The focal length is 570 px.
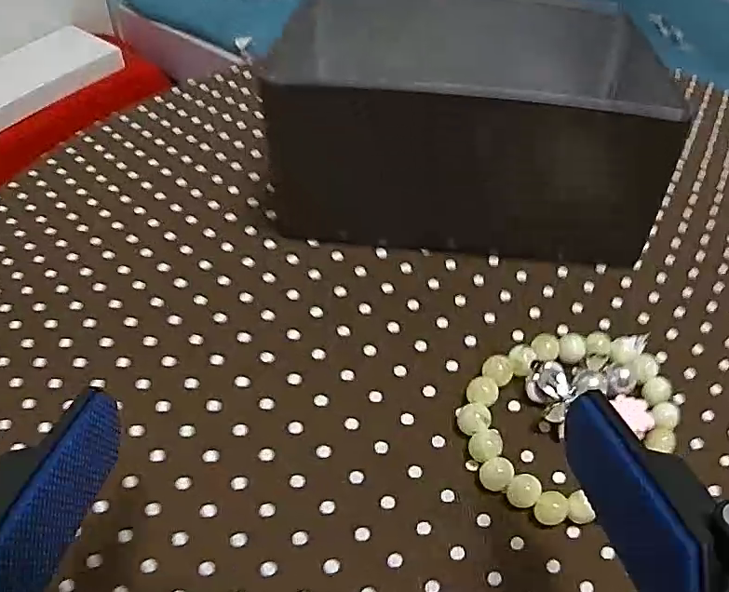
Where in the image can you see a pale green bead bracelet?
[515,435]

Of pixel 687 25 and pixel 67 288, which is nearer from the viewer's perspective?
pixel 67 288

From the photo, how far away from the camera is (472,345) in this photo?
0.185m

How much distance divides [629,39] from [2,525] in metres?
0.262

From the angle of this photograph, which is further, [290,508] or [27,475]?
[290,508]

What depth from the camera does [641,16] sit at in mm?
1060

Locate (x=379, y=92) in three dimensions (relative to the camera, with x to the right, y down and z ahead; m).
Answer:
(0.005, -0.061, 0.164)

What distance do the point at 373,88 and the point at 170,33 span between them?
112.1cm

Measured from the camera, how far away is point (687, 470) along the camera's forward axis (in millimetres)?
84

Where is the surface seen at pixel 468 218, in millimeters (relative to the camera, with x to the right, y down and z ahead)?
(37, -27, 197)

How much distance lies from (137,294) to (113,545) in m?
0.095

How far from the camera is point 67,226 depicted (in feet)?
0.729

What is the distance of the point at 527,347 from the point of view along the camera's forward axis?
0.569 ft

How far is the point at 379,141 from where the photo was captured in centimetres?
17.7

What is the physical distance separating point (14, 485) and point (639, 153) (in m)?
0.186

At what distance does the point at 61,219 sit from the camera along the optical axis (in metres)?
0.226

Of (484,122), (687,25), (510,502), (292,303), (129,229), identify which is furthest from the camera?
(687,25)

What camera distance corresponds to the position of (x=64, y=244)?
21.7 centimetres

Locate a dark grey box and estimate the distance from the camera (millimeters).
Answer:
(472, 155), 177 millimeters

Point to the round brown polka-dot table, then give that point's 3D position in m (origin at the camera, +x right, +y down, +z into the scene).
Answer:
(248, 380), at (-0.036, 0.027, 0.177)
